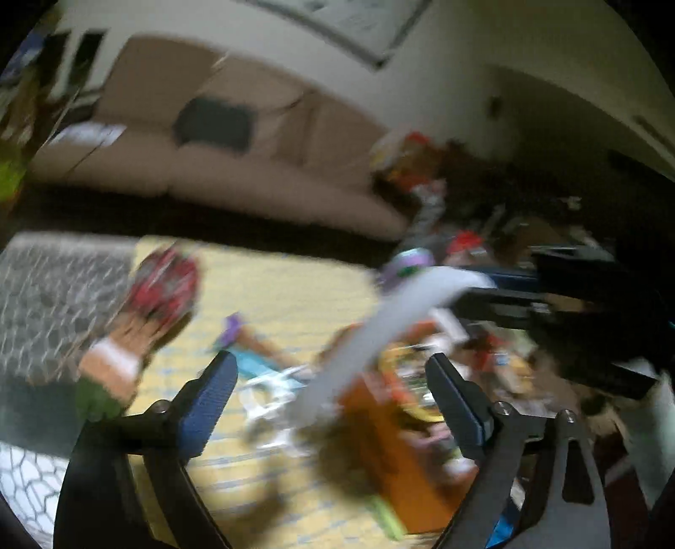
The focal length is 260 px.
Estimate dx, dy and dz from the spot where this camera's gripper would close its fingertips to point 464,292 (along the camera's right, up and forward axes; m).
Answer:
(0.058, 0.030, -0.027)

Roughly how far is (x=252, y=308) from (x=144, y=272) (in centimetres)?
18.6

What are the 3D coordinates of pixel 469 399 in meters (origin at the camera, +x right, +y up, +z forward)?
(0.051, -0.044, 0.079)

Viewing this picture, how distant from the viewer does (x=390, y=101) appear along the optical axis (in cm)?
165.8

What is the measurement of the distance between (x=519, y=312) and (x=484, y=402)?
0.129 feet

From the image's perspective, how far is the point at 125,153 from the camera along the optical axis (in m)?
0.60

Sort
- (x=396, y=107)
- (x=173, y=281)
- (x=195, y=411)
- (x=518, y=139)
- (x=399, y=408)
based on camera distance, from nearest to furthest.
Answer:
(x=195, y=411), (x=173, y=281), (x=399, y=408), (x=396, y=107), (x=518, y=139)

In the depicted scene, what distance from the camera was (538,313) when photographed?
0.261 ft

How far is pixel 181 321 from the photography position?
312mm

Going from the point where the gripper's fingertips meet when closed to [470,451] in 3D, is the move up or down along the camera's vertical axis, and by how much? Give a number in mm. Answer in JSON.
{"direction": "down", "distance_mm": 24}

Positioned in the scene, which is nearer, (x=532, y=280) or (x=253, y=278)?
(x=532, y=280)

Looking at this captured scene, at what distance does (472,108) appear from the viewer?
201.0 centimetres

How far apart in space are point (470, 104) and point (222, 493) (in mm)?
3127

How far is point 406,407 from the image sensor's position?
0.32m

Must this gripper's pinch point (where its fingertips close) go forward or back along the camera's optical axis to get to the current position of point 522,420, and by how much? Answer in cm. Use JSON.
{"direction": "back", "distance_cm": 7.0}

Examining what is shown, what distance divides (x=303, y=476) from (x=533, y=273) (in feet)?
0.94

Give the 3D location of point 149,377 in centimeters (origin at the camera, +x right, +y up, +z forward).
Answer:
(-20.8, -11.0, 22.8)

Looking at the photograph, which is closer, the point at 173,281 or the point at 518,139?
the point at 173,281

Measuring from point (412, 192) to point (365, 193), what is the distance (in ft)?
1.73

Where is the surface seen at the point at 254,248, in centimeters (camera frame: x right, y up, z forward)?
(-32.1, 13.2, 103.8)

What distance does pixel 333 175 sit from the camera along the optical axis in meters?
1.51

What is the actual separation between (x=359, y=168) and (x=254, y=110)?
777mm

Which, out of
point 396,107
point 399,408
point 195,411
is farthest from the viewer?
point 396,107

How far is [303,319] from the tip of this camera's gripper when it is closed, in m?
0.32

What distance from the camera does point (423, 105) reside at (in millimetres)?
1801

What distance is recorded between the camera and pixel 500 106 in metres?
2.11
